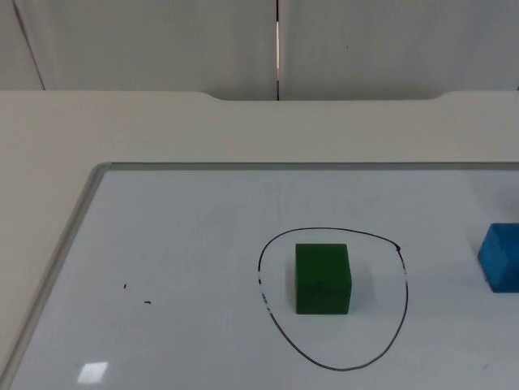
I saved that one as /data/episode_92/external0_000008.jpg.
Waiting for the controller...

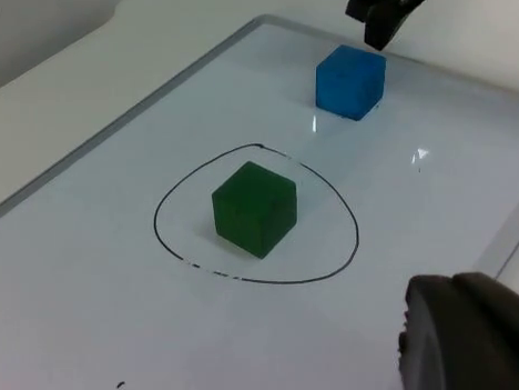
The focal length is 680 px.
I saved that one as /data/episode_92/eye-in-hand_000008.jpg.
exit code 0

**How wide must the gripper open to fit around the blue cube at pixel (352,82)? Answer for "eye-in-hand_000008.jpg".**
Side to side, the width of the blue cube at pixel (352,82) is about 71 mm.

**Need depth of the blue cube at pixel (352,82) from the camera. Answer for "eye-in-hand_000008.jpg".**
From the lens, the blue cube at pixel (352,82) is about 642 mm away.

